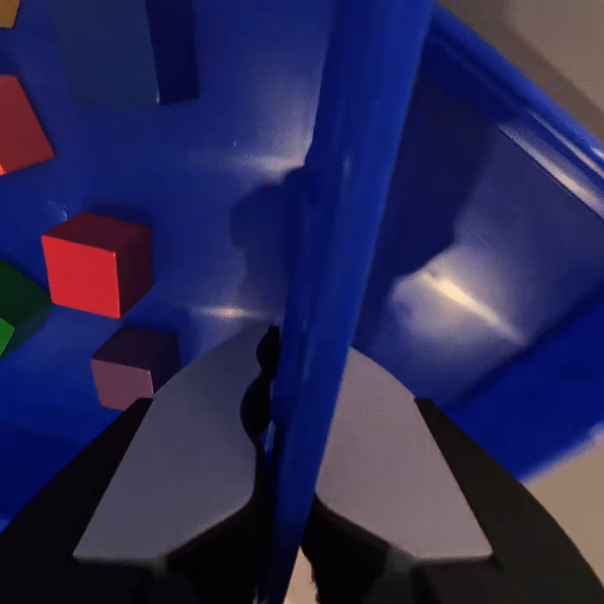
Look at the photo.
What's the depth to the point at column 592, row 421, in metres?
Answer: It's 0.227 metres away.
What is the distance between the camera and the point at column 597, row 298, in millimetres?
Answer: Approximately 294 millimetres.
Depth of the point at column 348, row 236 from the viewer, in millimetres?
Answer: I'd say 53 millimetres.
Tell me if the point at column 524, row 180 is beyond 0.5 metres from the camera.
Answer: no
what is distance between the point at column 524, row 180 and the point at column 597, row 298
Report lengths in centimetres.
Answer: My estimate is 9.3 centimetres.
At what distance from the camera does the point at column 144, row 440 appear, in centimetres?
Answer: Somewhere near 8.1 centimetres.
